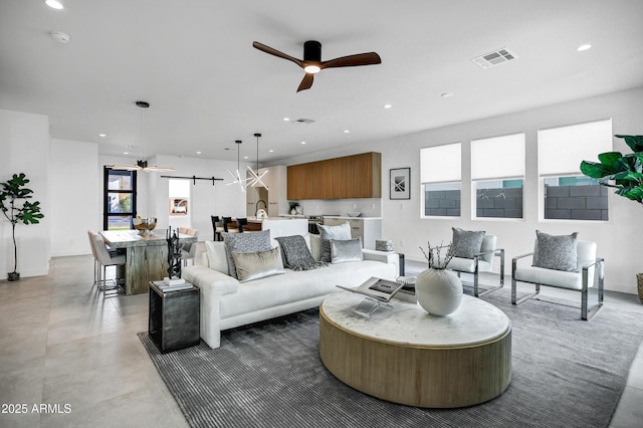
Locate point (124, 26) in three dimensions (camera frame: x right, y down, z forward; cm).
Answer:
(-172, -163, 285)

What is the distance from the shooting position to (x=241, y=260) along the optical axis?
326cm

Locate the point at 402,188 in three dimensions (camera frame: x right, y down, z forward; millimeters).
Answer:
(1814, -575, 7336)

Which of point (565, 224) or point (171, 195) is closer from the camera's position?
point (565, 224)

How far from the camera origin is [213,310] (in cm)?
275

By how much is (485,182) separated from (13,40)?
6.72m

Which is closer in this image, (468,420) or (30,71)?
(468,420)

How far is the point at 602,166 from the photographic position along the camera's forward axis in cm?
289

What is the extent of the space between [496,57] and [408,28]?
4.11ft

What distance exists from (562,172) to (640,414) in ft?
13.4

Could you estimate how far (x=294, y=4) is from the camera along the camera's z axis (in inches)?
99.8

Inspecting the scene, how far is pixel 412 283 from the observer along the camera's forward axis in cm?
299

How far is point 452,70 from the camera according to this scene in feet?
12.5

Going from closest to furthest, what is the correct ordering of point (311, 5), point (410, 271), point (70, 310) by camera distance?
point (311, 5) < point (70, 310) < point (410, 271)

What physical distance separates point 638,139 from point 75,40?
4943 millimetres

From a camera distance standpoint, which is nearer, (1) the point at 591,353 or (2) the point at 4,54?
(1) the point at 591,353

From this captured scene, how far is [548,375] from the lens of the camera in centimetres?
235

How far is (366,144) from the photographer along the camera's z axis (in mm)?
8109

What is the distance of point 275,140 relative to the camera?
7.79 m

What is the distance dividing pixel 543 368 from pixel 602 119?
406 centimetres

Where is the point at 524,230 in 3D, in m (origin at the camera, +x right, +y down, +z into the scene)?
(3.40, 0.28, 5.46)

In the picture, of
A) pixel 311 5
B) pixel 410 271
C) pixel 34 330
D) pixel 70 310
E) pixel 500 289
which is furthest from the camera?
pixel 410 271

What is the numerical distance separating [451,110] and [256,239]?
385 centimetres
